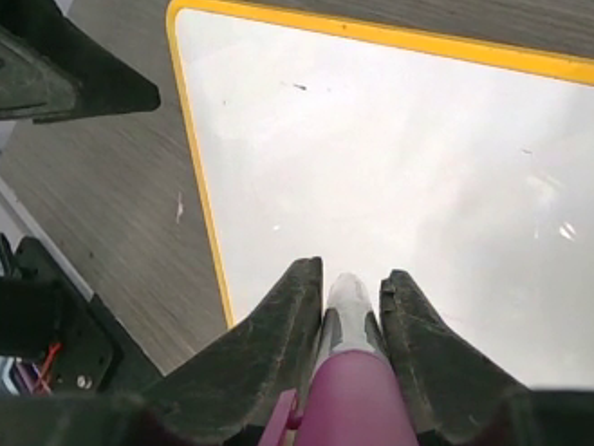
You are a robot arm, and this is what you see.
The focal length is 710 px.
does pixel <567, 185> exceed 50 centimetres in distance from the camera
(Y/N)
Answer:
N
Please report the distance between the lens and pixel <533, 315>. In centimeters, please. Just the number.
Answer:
22.6
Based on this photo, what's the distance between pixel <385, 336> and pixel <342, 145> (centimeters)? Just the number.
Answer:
17.5
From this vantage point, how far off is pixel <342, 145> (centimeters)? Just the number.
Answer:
27.1
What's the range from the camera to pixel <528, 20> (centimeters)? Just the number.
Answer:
36.0
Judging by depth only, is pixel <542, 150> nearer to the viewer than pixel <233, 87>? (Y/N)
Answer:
Y
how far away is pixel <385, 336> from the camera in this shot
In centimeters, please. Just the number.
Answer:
10.2
